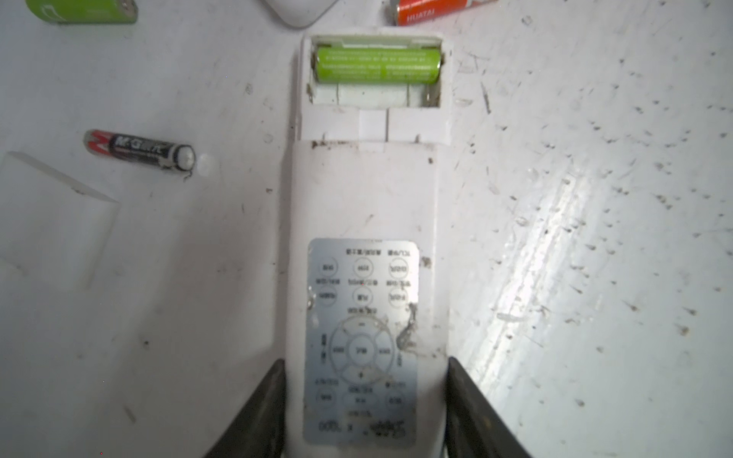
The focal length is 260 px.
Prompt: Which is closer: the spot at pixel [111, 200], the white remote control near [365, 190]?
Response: the white remote control near [365, 190]

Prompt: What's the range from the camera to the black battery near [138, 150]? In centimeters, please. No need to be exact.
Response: 10 cm

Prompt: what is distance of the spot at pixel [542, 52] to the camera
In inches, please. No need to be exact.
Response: 4 in

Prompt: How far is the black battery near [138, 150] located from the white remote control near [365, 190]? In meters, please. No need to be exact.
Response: 0.09 m

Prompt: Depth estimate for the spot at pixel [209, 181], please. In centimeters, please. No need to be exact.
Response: 11 cm

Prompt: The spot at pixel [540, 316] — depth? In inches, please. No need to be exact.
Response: 4 in

